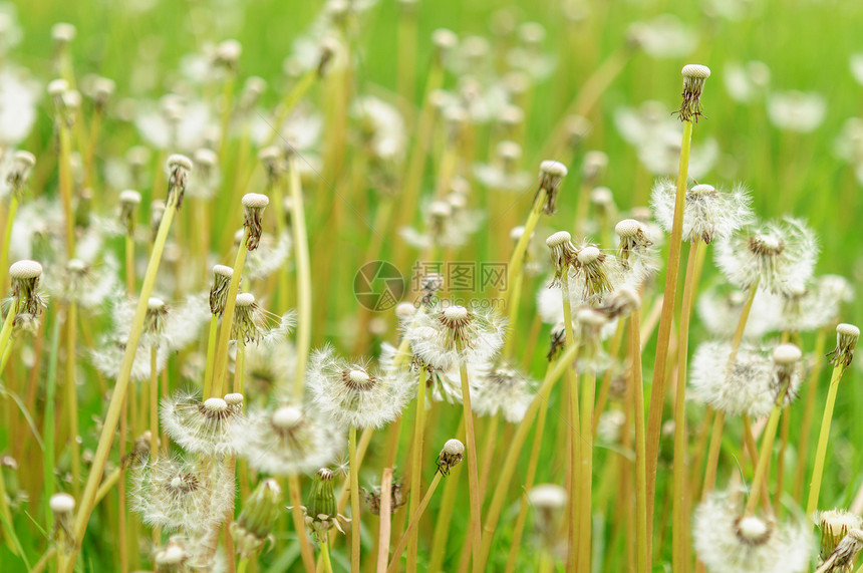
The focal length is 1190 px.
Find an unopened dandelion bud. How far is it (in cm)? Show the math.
Pixel: (257, 518)
Edge pixels: (241, 555), (274, 480)
Apparent size = sqrt((274 - 241)**2 + (555 - 480)**2) = 82 px
Physical size ~ 3.0 cm
Depth = focal length * physical size / apparent size = 1190 * 3.0 / 82 = 43.5 cm
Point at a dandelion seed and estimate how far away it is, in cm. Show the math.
Pixel: (769, 256)
Edge pixels: (716, 262), (817, 251)
Apparent size = sqrt((817 - 716)**2 + (262 - 251)**2) = 102 px
Physical size ~ 4.5 cm
Depth = focal length * physical size / apparent size = 1190 * 4.5 / 102 = 52.5 cm
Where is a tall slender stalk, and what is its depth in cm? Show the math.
Pixel: (300, 276)
Edge pixels: (292, 154), (302, 396)
Apparent size = sqrt((302 - 292)**2 + (396 - 154)**2) = 242 px
Physical size ~ 11.4 cm
Depth = focal length * physical size / apparent size = 1190 * 11.4 / 242 = 56.1 cm
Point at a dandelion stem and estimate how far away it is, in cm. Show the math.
Pixel: (666, 323)
Edge pixels: (648, 537), (687, 121)
Apparent size = sqrt((687 - 648)**2 + (537 - 121)**2) = 418 px
Physical size ~ 16.9 cm
Depth = focal length * physical size / apparent size = 1190 * 16.9 / 418 = 48.1 cm
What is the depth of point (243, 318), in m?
0.492
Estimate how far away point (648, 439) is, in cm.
49.2
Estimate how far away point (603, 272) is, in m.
0.479
